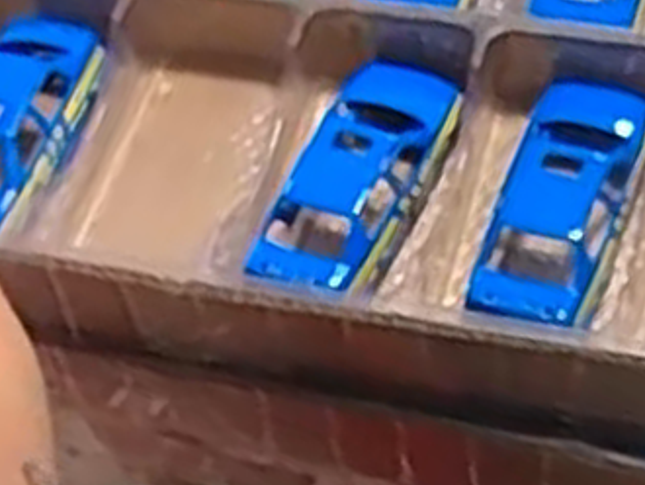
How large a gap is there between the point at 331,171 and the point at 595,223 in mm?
108

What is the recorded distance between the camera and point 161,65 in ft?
2.262

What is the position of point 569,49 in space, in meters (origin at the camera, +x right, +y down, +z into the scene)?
(0.102, -0.080, 0.617)

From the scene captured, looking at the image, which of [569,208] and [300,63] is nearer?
[569,208]

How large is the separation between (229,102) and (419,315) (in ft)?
0.591

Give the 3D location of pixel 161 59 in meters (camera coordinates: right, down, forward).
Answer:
(-0.072, -0.082, 0.687)

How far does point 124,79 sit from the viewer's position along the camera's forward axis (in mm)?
685

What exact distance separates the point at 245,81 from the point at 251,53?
0.013 metres

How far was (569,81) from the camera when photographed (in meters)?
0.623

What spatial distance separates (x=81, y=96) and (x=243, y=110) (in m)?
0.070

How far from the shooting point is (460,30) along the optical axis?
2.050 ft

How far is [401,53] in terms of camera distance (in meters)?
0.644

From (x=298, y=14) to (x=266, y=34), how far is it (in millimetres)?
19

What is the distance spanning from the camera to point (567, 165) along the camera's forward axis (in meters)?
0.585

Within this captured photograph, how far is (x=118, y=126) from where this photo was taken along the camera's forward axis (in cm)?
68.1

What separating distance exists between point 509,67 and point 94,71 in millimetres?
182

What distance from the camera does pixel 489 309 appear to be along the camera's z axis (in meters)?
0.551

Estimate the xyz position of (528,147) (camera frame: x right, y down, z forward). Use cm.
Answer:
(8.2, -3.8, 58.9)

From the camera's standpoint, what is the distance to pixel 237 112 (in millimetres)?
683
